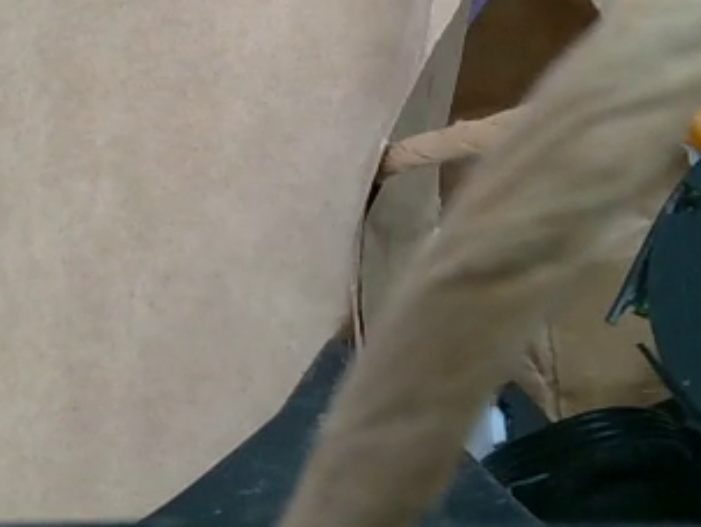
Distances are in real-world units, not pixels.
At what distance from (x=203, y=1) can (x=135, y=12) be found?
1.7 cm

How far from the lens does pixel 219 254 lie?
0.547 ft

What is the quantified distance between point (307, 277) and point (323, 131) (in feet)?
0.085

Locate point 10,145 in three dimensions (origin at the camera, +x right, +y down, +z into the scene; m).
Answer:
(-0.072, -0.025, 0.196)

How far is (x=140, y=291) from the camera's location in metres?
0.173

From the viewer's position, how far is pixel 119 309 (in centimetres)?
17.4

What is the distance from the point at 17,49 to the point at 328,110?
82 millimetres

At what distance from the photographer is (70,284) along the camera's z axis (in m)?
0.181

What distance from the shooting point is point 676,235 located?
0.138m

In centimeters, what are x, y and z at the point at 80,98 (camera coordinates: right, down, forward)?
(-5.6, -3.4, 19.1)

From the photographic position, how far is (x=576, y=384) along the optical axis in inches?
9.35

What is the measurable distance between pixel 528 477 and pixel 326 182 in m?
0.089

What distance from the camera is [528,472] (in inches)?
8.05

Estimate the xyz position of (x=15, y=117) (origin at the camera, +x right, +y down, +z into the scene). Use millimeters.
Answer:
(-71, -31, 197)

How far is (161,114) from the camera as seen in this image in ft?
0.595

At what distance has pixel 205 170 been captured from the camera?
0.173 metres
